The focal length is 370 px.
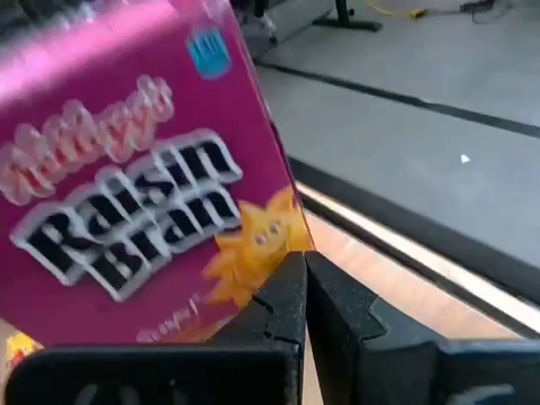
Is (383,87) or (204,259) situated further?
(383,87)

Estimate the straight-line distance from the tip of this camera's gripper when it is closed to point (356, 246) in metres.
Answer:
0.243

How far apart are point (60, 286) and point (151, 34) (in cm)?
6.1

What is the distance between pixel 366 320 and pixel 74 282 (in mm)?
67

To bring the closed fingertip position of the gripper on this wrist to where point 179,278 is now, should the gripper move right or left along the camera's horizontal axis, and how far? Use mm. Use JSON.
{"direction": "left", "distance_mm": 35}

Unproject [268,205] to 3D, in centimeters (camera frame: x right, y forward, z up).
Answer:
(0.0, 10.4, -0.1)

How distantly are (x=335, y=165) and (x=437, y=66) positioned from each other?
96.4 cm

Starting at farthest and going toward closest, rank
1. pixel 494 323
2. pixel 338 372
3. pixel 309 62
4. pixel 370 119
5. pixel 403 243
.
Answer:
pixel 309 62
pixel 370 119
pixel 403 243
pixel 494 323
pixel 338 372

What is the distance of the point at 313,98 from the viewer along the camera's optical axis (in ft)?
7.558

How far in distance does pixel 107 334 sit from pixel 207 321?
0.028 metres

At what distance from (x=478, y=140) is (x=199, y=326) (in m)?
1.764

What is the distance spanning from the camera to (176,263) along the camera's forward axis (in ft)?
0.320

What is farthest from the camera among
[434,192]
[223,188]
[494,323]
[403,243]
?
[434,192]

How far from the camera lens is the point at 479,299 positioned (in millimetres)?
266

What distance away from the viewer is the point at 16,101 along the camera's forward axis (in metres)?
0.067

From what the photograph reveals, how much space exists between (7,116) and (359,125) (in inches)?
77.86

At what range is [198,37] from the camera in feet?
0.264

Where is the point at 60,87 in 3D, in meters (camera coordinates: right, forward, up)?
(-0.040, 0.070, 0.022)

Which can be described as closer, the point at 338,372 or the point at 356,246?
the point at 338,372

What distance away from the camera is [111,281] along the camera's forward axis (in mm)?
91

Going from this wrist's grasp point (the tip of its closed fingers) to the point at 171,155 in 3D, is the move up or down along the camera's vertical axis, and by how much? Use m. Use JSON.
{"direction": "up", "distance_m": 0.030}

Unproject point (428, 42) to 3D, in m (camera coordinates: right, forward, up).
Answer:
(1.026, 2.350, 1.040)

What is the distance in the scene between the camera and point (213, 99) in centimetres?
8.7

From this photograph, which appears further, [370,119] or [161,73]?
[370,119]

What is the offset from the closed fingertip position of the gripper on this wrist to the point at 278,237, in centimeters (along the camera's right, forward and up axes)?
(-0.8, 0.1, 0.8)

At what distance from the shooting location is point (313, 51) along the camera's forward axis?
9.330 ft

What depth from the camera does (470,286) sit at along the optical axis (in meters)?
0.276
